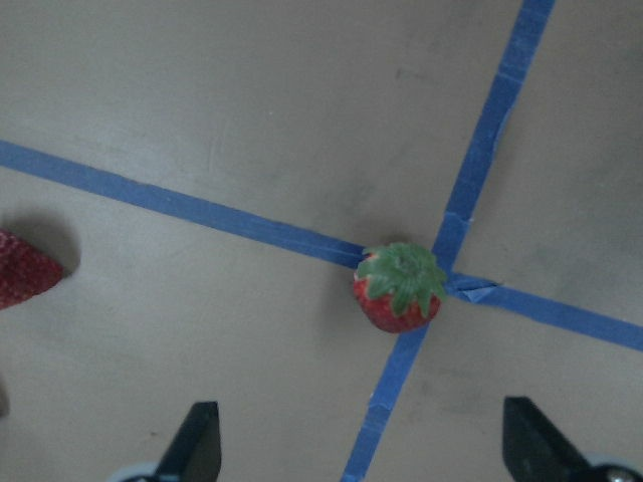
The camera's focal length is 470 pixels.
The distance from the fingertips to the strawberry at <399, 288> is 4.5 cm.
